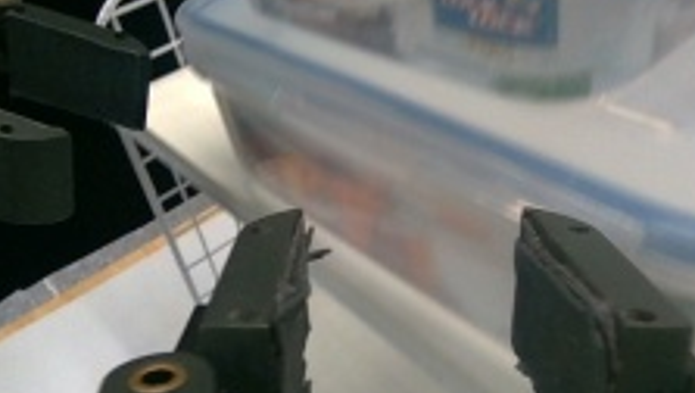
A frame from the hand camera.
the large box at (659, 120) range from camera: 136 mm
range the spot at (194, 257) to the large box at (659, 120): 456 mm
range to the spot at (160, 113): 309 mm
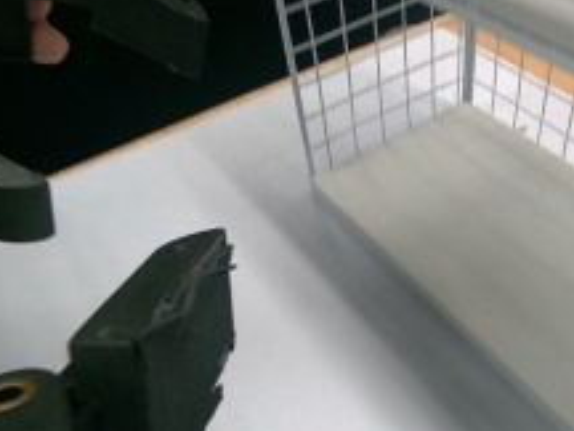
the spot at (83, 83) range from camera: 1051 mm
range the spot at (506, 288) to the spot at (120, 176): 327 mm
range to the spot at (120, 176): 504 mm
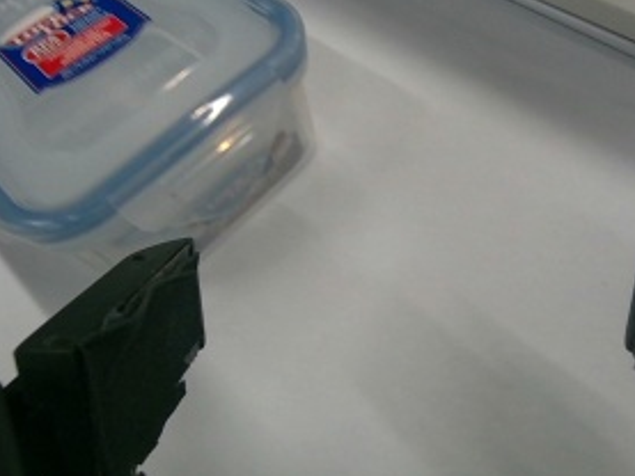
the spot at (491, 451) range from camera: 121 mm
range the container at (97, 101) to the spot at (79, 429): 93 mm
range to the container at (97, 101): 133 mm
